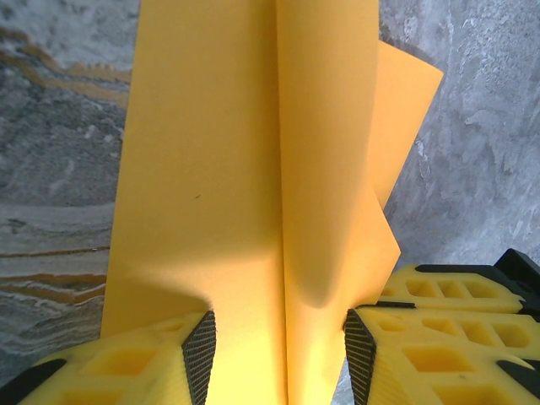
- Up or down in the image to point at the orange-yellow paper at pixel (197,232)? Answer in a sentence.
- To face the orange-yellow paper at pixel (197,232) head-on, the arm should shift in its camera frame up.
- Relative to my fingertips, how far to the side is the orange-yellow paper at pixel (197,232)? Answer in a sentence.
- Centering the tool tip on the orange-yellow paper at pixel (197,232) calls for a sideways translation of 18 mm left.
